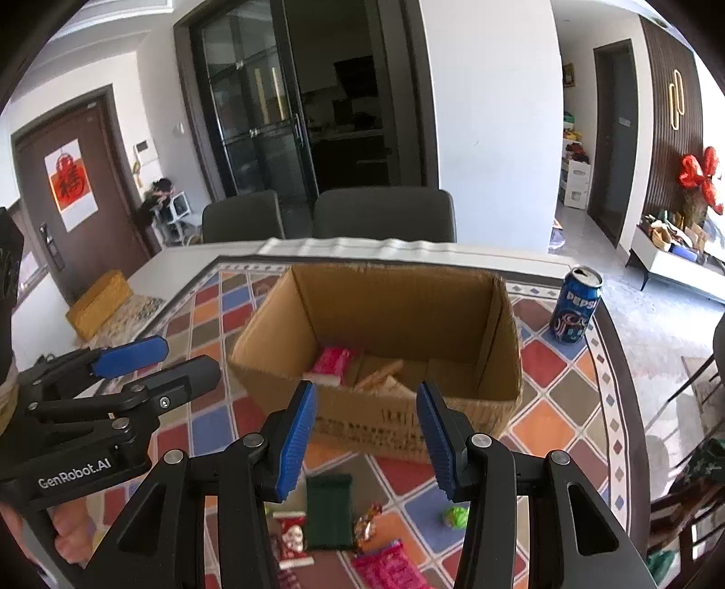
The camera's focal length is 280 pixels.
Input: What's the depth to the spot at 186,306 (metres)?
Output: approximately 0.562 metres
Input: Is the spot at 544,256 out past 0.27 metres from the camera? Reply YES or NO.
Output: YES
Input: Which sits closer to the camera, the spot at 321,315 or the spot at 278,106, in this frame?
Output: the spot at 321,315
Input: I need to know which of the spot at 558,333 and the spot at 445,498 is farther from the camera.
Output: the spot at 558,333
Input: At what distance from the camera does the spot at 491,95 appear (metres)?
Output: approximately 0.821 metres
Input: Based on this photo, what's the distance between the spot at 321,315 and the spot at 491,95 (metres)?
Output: approximately 1.183 metres
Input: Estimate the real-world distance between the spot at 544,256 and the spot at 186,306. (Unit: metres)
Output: approximately 0.834 metres
